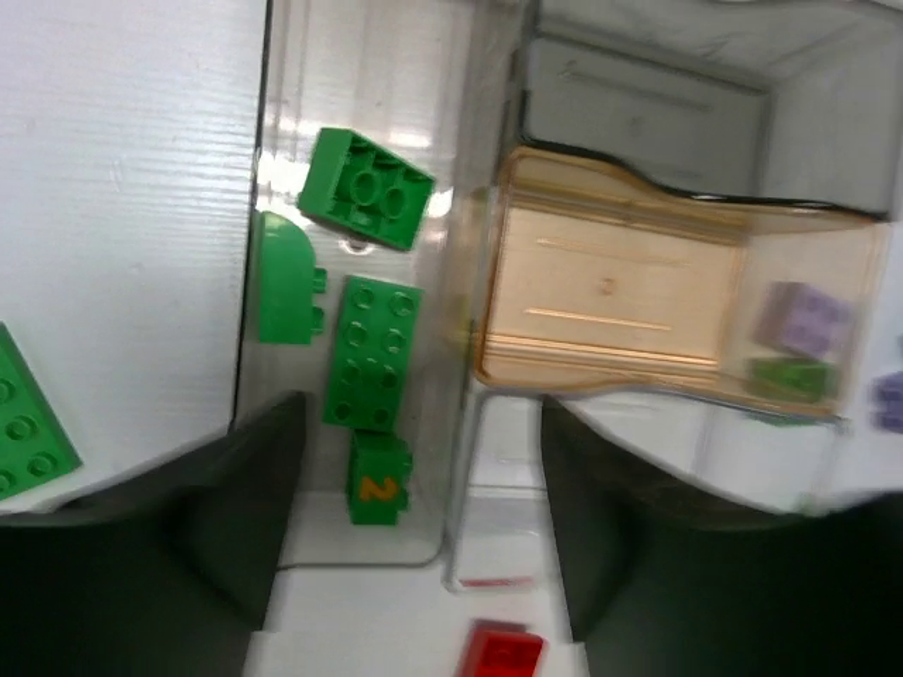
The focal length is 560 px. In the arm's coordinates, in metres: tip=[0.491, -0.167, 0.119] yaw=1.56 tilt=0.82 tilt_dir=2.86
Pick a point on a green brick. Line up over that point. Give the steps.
Green brick: pixel (374, 330)
Spot straight below the gripper: (373, 363)
Offset right in the picture ≈ 0.001 m
Offset up in the picture ≈ 0.014 m
Picture right, in the arm's axes = (cos(yaw), sin(yaw)) = (cos(1.56), sin(1.56)) = (0.011, 1.000)
Picture up, in the arm's axes = (-sin(yaw), cos(yaw)) = (-1.000, 0.011)
Move = offset right × picture right + offset up × picture up = 0.001 × (0.011, 1.000) + 0.014 × (-1.000, 0.011) = (-0.014, 0.001) m
Goal = tip + move = (0.491, -0.167) + (-0.014, 0.001) = (0.477, -0.166) m
Distance to move = √((-0.014)² + 0.001²) = 0.014 m
Lined up to begin with (within 0.02 m)? 0.014 < 0.02, so yes
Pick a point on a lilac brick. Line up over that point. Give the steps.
Lilac brick: pixel (804, 320)
Spot straight below the gripper: (373, 363)
Offset right in the picture ≈ 0.186 m
Offset up in the picture ≈ 0.018 m
Picture right, in the arm's axes = (cos(yaw), sin(yaw)) = (cos(1.56), sin(1.56)) = (0.011, 1.000)
Picture up, in the arm's axes = (-sin(yaw), cos(yaw)) = (-1.000, 0.011)
Move = offset right × picture right + offset up × picture up = 0.186 × (0.011, 1.000) + 0.018 × (-1.000, 0.011) = (-0.016, 0.186) m
Goal = tip + move = (0.491, -0.167) + (-0.016, 0.186) = (0.475, 0.019) m
Distance to move = √((-0.016)² + 0.186²) = 0.187 m
Lined up to begin with (within 0.02 m)? 0.187 ≥ 0.02, so no
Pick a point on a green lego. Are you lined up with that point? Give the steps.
Green lego: pixel (361, 186)
Spot straight below the gripper: (373, 363)
Offset right in the picture ≈ -0.006 m
Offset up in the picture ≈ 0.070 m
Picture right, in the arm's axes = (cos(yaw), sin(yaw)) = (cos(1.56), sin(1.56)) = (0.011, 1.000)
Picture up, in the arm's axes = (-sin(yaw), cos(yaw)) = (-1.000, 0.011)
Move = offset right × picture right + offset up × picture up = -0.006 × (0.011, 1.000) + 0.070 × (-1.000, 0.011) = (-0.070, -0.005) m
Goal = tip + move = (0.491, -0.167) + (-0.070, -0.005) = (0.421, -0.172) m
Distance to move = √((-0.070)² + (-0.005)²) = 0.070 m
Lined up (within 0.02 m)? 0.070 ≥ 0.02, so no
